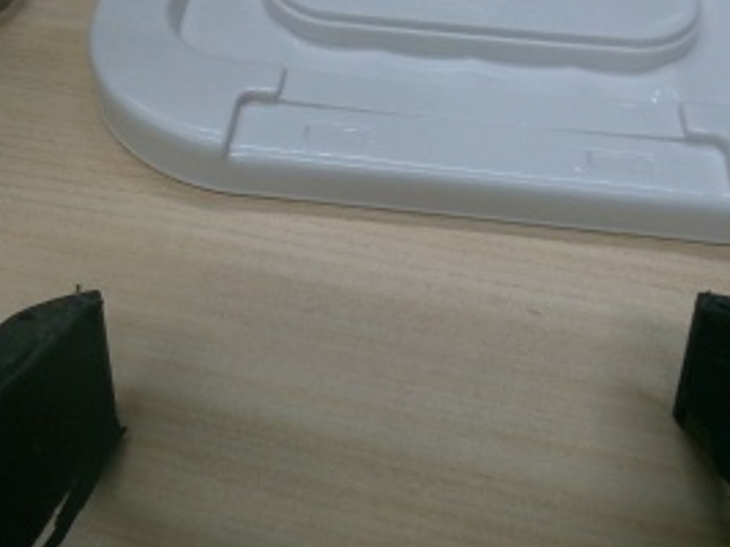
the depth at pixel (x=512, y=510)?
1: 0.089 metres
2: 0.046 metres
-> 1: 0.089 metres
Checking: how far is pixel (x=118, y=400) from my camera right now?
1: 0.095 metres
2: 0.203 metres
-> 1: 0.095 metres
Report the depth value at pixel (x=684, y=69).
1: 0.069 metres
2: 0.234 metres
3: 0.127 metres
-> 3: 0.127 metres
